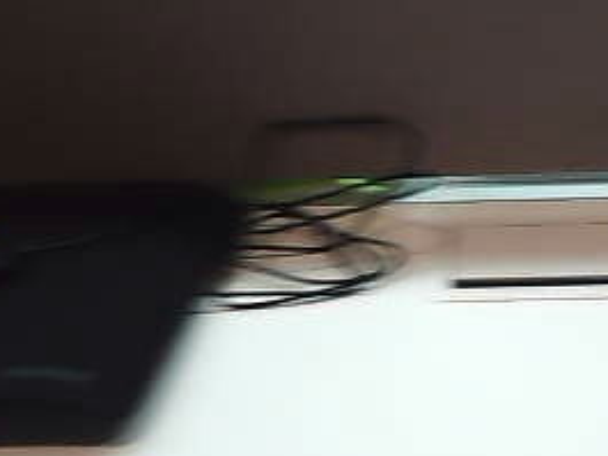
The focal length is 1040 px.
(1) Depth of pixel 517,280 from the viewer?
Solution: Approximately 0.57 meters.
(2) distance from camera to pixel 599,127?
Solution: That's 0.65 meters.
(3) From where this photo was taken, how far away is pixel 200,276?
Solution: Pixel 200,276 sits about 0.58 meters away.
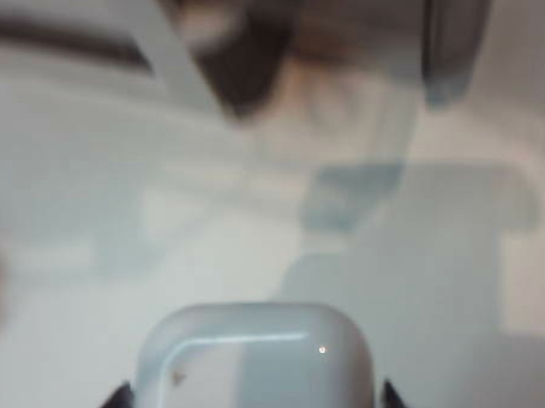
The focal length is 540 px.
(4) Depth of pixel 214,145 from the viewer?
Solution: Approximately 0.22 meters.
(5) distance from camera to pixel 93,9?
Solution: That's 0.18 meters.
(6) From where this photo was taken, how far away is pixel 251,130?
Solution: Pixel 251,130 sits about 0.22 meters away.
